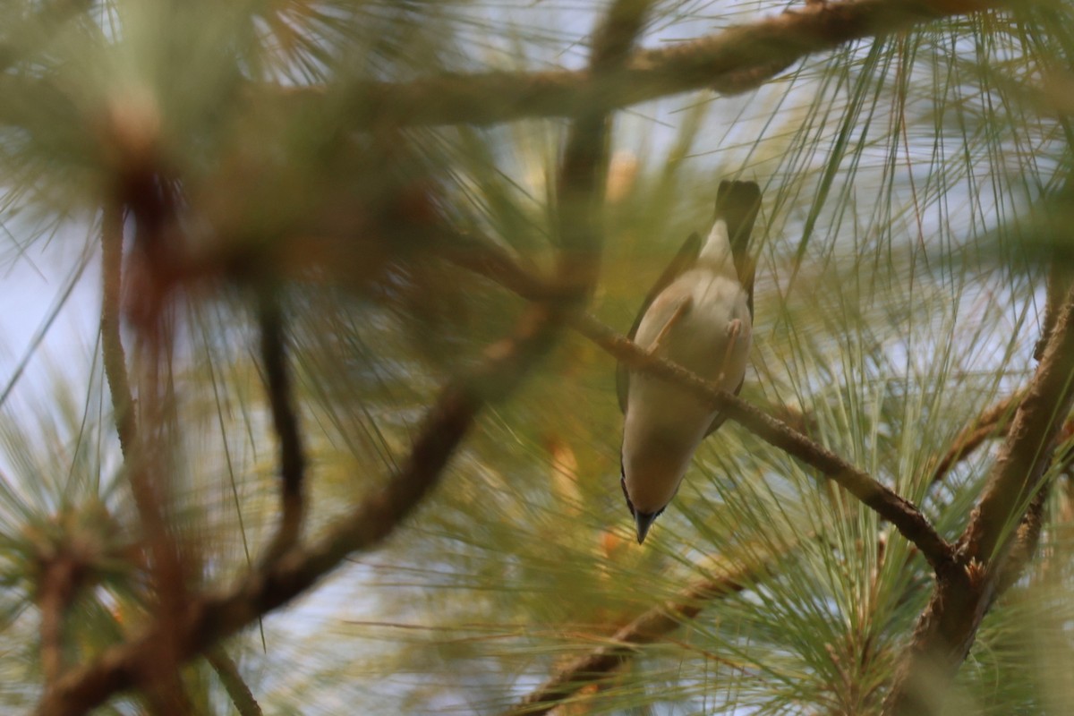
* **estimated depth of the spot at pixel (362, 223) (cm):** 32.3
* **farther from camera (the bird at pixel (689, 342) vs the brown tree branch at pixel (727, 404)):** bird
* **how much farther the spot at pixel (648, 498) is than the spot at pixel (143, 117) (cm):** 33.8
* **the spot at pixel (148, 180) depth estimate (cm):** 30.7
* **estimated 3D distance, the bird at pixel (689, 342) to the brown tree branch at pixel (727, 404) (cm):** 15.9
